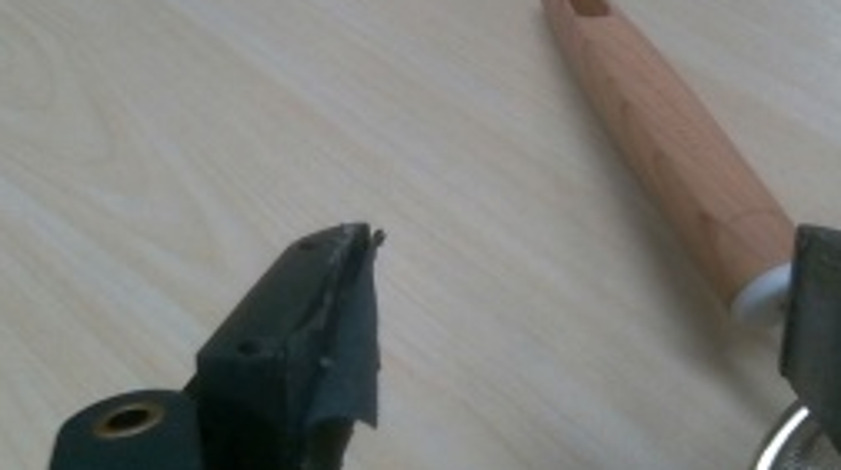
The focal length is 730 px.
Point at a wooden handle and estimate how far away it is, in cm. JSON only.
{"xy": [699, 178], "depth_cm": 15.5}
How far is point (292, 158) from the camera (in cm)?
18.7
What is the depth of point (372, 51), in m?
0.21
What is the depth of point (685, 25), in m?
0.22
